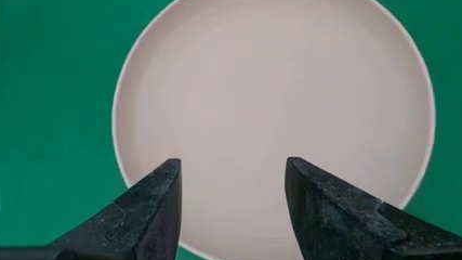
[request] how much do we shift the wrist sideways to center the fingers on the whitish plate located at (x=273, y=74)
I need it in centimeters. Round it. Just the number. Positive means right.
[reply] +4
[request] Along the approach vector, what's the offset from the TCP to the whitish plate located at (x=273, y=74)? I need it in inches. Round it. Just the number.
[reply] 6
